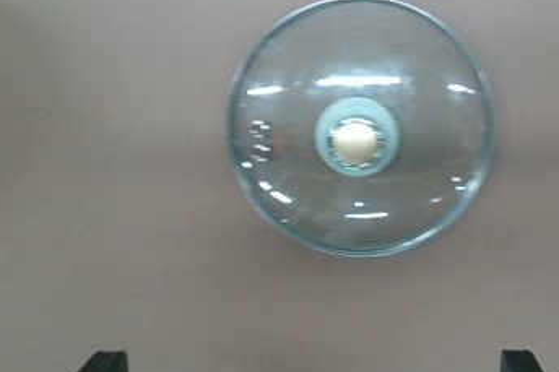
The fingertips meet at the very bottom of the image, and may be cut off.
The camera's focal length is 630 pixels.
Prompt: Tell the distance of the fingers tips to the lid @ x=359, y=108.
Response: Close to 0.412 m.

